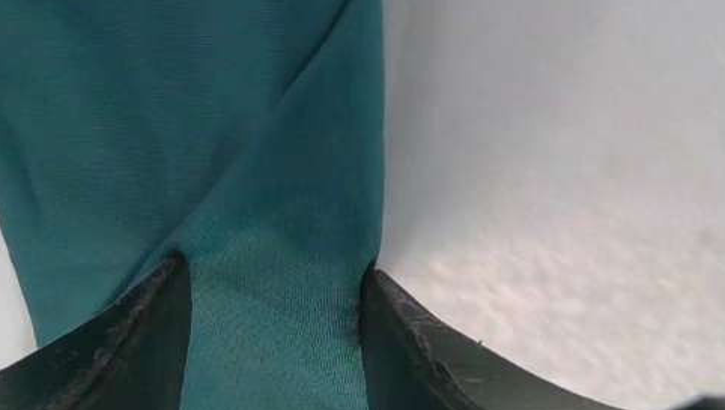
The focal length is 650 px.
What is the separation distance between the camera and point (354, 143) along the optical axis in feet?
0.423

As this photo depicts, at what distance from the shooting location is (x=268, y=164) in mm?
129

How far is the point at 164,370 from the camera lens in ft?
0.374

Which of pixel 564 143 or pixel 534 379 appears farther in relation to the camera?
pixel 564 143

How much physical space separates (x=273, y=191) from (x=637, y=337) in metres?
0.090

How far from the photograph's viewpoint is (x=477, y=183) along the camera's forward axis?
139 mm

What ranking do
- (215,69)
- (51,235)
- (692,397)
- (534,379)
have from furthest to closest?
(692,397) > (51,235) > (215,69) > (534,379)

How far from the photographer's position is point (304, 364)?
15.3 centimetres

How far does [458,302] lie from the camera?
155 millimetres

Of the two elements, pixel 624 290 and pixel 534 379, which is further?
pixel 624 290

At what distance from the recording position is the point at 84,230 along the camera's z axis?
141 millimetres

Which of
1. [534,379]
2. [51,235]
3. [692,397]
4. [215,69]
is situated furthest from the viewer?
[692,397]

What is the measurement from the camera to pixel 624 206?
0.139 meters

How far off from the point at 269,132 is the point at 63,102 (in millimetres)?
44

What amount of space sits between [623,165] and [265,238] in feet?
0.240

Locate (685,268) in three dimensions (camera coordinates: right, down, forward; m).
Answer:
(0.067, 0.013, 0.146)

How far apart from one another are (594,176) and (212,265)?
81mm

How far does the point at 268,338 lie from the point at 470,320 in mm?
48

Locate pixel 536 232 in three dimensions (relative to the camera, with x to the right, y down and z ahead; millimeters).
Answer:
(36, 6, 144)

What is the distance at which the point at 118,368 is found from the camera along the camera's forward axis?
8.4 cm

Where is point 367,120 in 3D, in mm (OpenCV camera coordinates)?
(1, -16, 128)

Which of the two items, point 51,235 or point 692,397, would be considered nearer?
point 51,235

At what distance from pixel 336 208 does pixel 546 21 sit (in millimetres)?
53
